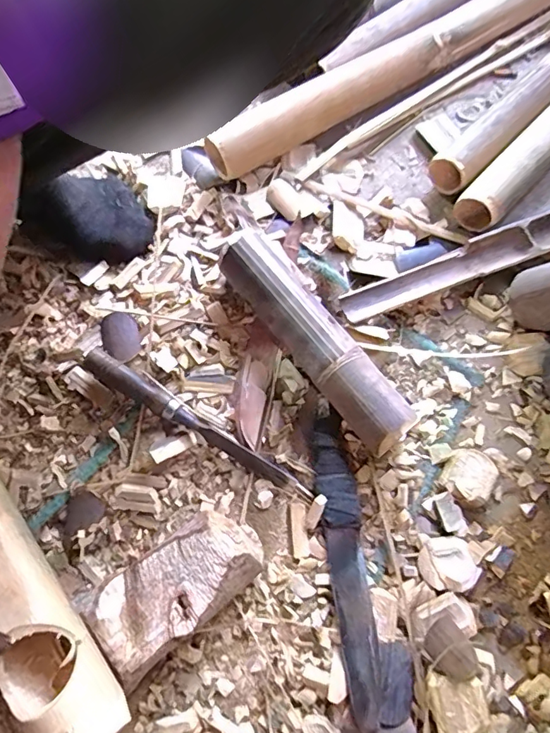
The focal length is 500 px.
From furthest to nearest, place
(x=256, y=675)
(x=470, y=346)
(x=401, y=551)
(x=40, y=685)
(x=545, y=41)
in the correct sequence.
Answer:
(x=545, y=41), (x=470, y=346), (x=401, y=551), (x=256, y=675), (x=40, y=685)

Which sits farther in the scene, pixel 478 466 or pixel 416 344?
pixel 416 344

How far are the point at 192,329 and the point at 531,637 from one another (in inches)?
16.98

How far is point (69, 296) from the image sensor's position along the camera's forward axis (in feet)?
1.827

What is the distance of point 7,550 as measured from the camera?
38.0 cm

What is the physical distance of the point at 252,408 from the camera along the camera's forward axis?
50.6cm

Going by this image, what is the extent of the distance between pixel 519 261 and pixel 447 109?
0.254 m

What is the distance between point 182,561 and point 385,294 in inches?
13.28

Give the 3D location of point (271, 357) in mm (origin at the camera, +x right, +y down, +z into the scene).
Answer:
(-4, -10, 529)

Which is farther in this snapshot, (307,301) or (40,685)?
(307,301)

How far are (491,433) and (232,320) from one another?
0.295 metres

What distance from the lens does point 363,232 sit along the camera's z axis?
1.927 feet

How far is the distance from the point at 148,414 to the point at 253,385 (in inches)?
4.36

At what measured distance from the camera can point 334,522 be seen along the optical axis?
45.7cm

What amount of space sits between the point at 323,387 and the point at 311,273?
0.150 meters

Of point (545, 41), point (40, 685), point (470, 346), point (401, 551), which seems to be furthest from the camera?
point (545, 41)

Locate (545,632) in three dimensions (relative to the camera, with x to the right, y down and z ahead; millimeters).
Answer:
(236, 233, 433)

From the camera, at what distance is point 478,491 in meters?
0.471

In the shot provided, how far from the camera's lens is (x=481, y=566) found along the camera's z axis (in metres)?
0.456

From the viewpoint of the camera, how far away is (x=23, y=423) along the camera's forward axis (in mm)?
511

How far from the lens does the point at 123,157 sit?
62.5cm

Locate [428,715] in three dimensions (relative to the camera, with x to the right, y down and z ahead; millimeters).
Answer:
(126, 287, 408)

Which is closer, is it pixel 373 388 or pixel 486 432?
pixel 373 388
